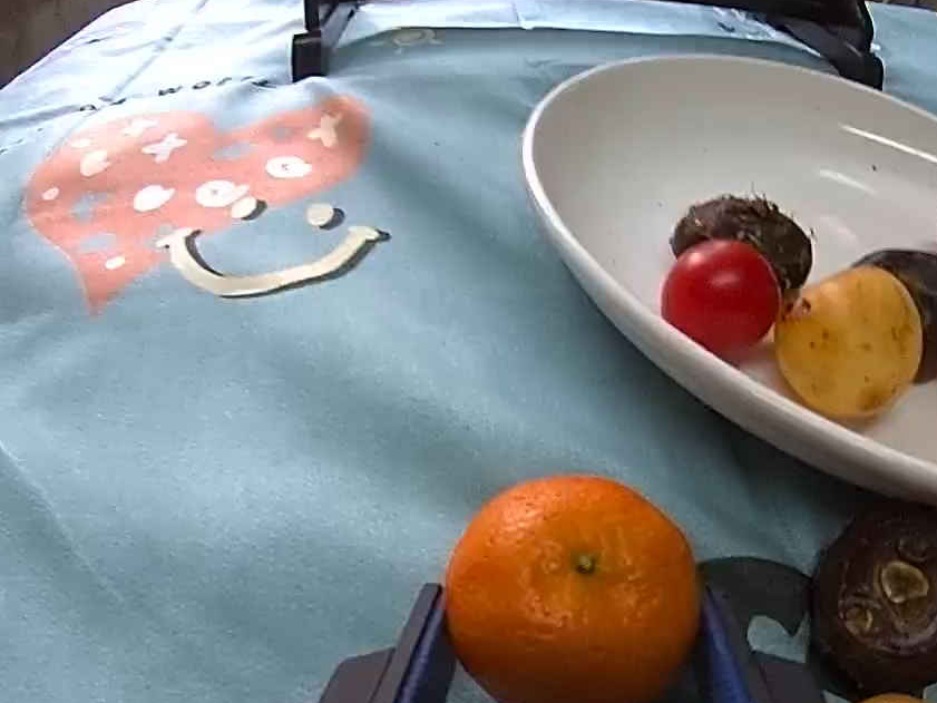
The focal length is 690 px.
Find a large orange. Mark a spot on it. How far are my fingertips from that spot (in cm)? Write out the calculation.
Where the fingertips would meet: pixel (569, 603), depth ≈ 13.1 cm
Large orange: pixel (573, 591), depth ≈ 10.2 cm
Ahead = object depth − fingertip depth = 10.2 − 13.1 = -2.9 cm
Right of the fingertips ≈ 0.1 cm
Down from the fingertips ≈ -1.0 cm
Distance = √(ahead² + right² + down²) = √((-2.9)² + 0.1² + (-1.0)²) = 3.1 cm
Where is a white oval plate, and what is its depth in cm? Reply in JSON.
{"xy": [628, 143], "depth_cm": 24.9}
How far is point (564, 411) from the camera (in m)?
0.17
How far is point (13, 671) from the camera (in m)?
0.11
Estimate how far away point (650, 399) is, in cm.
18.0
